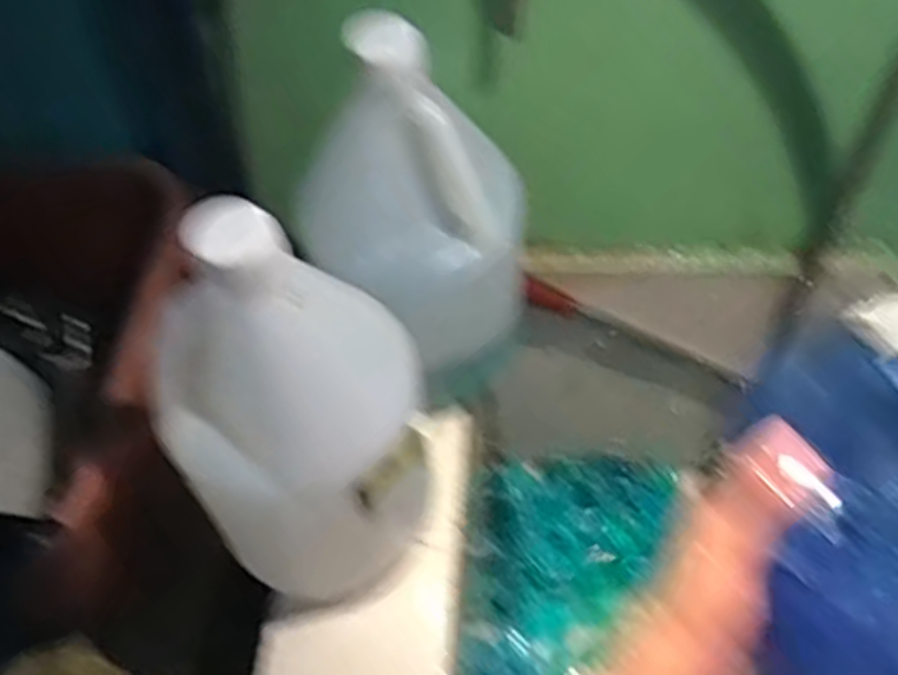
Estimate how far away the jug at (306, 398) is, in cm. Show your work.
Endpoints: (268, 213), (271, 588)
Actual size ≈ 22.1 cm
Size in the image = √((271 − 268)² + (588 − 213)²) = 375 px
Focal length ≈ 890 px
Depth = focal length × actual size / size in the image = 890 × 22.1 / 375 = 52.5 cm
